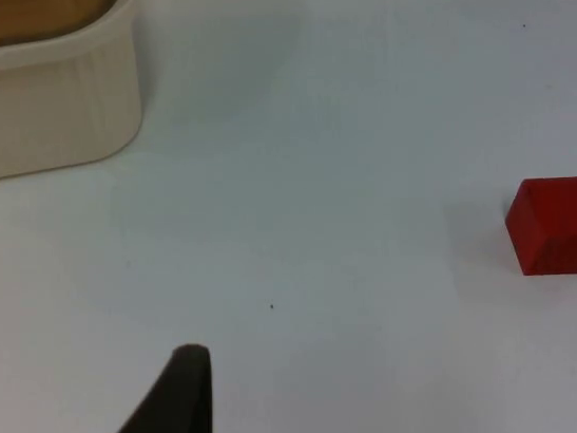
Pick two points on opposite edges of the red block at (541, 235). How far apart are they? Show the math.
True span ~ 6.7 cm
Endpoints: (541, 179), (541, 275)
Span in pixels = 275 - 179 = 96 px
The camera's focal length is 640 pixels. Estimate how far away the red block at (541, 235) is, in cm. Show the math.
Depth = focal length * true span / span in pixels = 640 * 6.7 / 96 = 44.7 cm
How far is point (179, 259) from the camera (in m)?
0.48
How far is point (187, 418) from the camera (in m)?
0.09
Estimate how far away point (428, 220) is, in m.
0.49
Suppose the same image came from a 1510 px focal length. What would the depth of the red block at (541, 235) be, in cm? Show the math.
Depth = focal length * true span / span in pixels = 1510 * 6.7 / 96 = 105.4 cm
